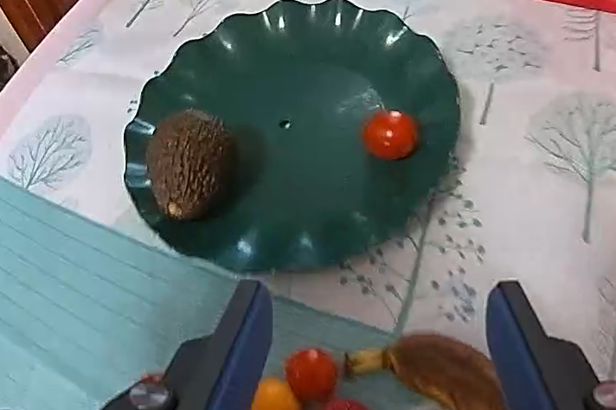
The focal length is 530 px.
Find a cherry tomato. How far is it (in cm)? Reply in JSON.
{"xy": [393, 131], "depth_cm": 33.8}
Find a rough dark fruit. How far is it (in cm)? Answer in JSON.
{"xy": [191, 155], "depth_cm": 30.8}
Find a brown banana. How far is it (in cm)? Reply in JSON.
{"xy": [436, 366], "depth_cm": 25.0}
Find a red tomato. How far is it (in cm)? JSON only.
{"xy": [311, 374], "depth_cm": 26.0}
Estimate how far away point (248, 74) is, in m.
0.41
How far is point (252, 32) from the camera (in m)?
0.42
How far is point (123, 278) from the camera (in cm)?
32.3
